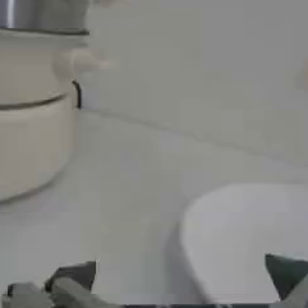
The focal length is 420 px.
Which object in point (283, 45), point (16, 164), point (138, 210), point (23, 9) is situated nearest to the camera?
point (23, 9)

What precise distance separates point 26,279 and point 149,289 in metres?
0.085

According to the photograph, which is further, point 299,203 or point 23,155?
point 299,203

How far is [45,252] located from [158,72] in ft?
1.383

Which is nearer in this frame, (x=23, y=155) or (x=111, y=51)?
(x=23, y=155)

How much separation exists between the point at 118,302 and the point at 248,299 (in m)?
0.089

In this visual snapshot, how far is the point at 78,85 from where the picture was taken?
27.93 inches

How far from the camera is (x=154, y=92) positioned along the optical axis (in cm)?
68.4

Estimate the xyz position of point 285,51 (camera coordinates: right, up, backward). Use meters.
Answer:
(0.195, 0.151, -0.617)

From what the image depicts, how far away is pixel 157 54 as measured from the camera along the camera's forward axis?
0.664 meters

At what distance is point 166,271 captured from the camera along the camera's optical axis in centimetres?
31.8

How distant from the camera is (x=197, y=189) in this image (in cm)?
47.9

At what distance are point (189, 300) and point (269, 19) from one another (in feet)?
1.514

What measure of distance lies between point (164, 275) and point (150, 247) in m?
0.038

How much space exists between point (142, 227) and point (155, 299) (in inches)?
4.00

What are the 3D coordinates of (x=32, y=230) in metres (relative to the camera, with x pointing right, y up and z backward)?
(-0.099, -0.063, -0.340)

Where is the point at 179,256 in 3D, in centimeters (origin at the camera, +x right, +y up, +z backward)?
(2.1, -8.5, -34.3)

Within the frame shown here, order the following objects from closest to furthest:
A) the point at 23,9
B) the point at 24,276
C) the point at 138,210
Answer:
1. the point at 24,276
2. the point at 23,9
3. the point at 138,210

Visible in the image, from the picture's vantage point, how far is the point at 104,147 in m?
0.561

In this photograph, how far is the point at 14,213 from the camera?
359 millimetres

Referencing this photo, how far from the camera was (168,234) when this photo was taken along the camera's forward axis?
0.372 metres

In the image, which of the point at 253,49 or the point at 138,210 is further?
the point at 253,49

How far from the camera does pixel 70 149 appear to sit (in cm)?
45.1
